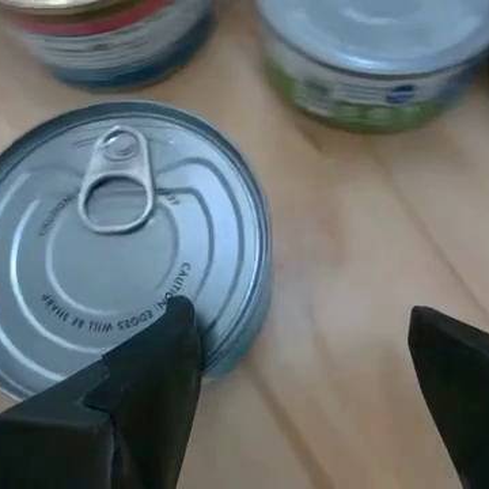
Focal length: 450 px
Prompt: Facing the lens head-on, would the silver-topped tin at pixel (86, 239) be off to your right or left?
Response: right

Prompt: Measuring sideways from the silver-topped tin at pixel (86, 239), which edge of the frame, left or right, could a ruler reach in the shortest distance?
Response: left

